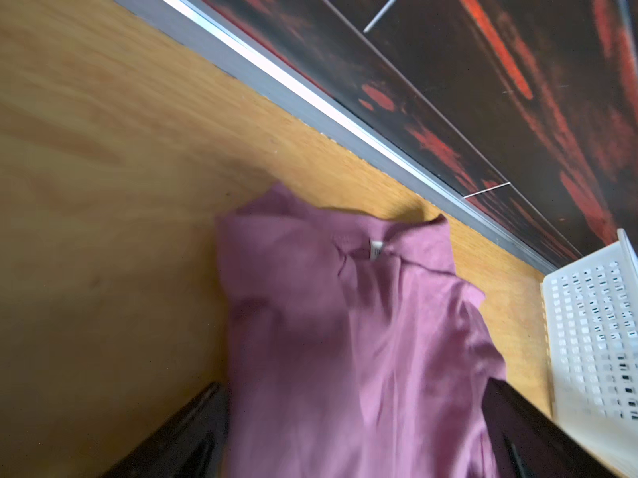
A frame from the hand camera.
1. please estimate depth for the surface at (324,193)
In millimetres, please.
169 millimetres
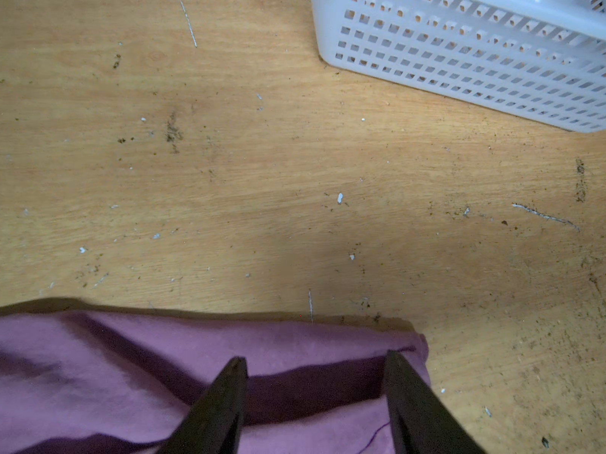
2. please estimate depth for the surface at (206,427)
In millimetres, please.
63 millimetres
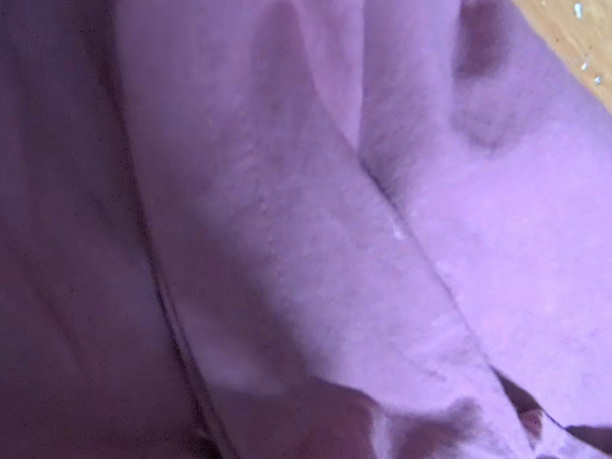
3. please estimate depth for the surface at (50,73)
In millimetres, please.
77 millimetres
